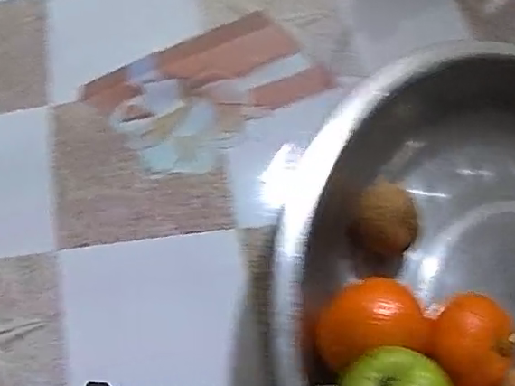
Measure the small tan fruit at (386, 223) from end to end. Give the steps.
Real size ≈ 2.6 cm
Edges: (380, 255), (395, 183)
Size in pixels = sqrt((395 - 380)^2 + (255 - 183)^2) = 74 px
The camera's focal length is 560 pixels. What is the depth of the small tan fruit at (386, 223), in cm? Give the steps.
Distance = focal length * real size / size in pixels = 560 * 2.6 / 74 = 19.7 cm
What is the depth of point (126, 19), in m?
0.22
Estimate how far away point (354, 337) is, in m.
0.16
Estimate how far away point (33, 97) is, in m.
0.21
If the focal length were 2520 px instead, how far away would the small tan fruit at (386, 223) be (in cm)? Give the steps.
Distance = focal length * real size / size in pixels = 2520 * 2.6 / 74 = 88.5 cm
